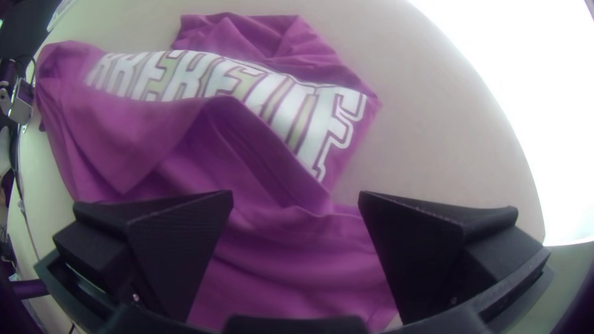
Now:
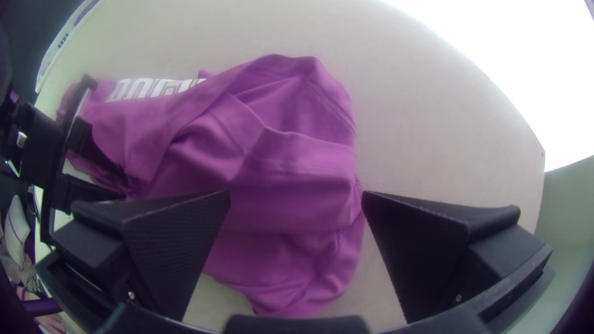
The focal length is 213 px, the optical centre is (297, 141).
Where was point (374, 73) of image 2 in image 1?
[450, 142]
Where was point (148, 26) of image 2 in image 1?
out of view
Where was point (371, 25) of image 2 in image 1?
[454, 82]
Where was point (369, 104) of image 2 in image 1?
[441, 177]
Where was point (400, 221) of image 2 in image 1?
on the gripper
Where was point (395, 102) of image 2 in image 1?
[460, 178]
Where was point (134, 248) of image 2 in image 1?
on the gripper
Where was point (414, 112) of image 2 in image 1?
[472, 192]
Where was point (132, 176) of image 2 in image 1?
hidden
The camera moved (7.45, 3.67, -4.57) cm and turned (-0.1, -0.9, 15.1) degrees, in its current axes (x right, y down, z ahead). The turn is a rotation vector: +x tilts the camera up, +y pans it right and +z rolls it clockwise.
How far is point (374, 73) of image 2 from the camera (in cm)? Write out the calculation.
In image 1: (450, 142)
Lens distortion: too large to triangulate
Depth by eye ≈ 23.2 cm
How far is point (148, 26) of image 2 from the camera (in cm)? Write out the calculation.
In image 1: out of view, so can't triangulate
Depth by eye ≈ 26.3 cm
